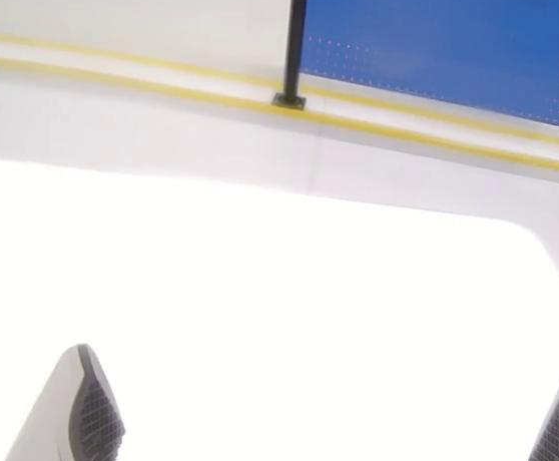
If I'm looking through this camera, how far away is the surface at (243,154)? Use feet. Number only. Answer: 6.0
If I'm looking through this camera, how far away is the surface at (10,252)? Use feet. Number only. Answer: 1.1
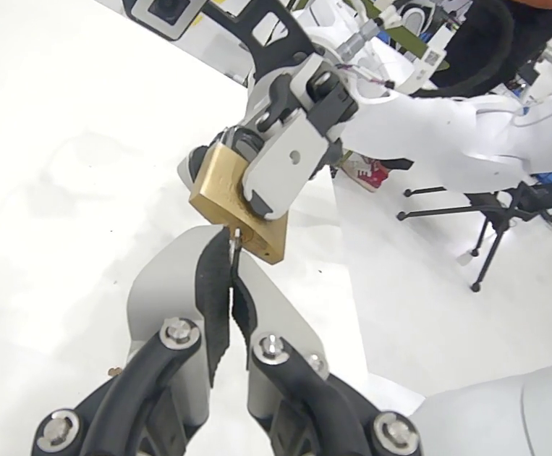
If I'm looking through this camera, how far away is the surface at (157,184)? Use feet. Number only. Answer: 1.2
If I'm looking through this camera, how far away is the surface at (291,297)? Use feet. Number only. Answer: 1.2
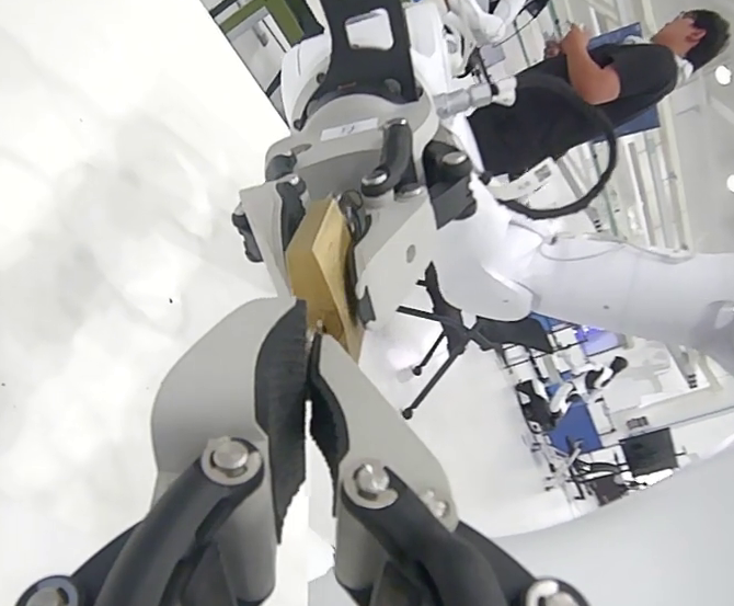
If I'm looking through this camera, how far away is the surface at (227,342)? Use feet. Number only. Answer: 0.3
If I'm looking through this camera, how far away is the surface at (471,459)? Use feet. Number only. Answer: 11.2
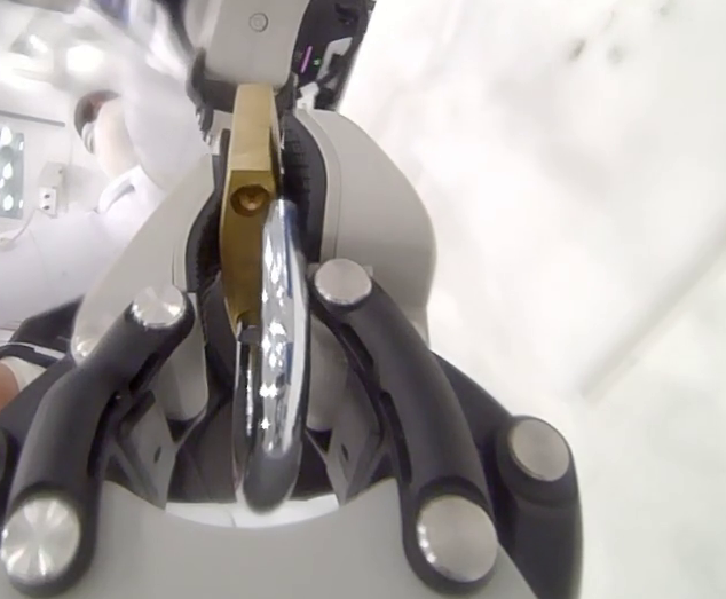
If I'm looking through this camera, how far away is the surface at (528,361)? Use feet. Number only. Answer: 0.9
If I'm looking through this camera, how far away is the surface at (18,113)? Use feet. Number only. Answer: 15.1
